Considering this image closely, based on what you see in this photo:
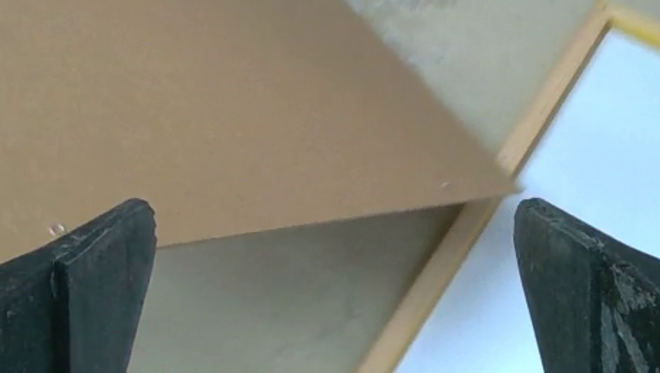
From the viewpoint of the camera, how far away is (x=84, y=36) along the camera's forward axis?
29.5 centimetres

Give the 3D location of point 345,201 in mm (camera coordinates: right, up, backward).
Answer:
(8, -7, -301)

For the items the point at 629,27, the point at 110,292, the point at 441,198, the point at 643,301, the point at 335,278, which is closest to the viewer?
the point at 643,301

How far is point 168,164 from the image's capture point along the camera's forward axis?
26.1 cm

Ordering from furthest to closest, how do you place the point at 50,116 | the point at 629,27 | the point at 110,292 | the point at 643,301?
the point at 629,27 → the point at 50,116 → the point at 110,292 → the point at 643,301

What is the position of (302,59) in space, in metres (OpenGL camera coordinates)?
(-0.017, 0.080, -0.384)

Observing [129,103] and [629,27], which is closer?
[129,103]

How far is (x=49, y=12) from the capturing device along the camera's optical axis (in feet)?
0.965

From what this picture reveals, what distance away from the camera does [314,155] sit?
12.48 inches

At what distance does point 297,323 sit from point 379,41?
218 millimetres

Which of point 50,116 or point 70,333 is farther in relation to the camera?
point 50,116

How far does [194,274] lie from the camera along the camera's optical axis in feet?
1.452

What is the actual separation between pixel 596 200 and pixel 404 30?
0.656 feet

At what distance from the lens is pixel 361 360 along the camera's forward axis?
411mm

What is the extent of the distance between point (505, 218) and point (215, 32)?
0.770ft

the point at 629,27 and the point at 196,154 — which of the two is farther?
the point at 629,27

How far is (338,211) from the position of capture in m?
0.293

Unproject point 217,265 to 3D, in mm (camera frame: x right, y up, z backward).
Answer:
(-79, -55, -443)

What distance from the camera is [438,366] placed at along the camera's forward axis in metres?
0.405

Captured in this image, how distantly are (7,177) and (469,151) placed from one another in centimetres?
27.7

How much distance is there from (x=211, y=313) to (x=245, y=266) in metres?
0.039

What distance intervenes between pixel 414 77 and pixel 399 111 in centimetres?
6.9

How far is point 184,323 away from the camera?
43.1cm
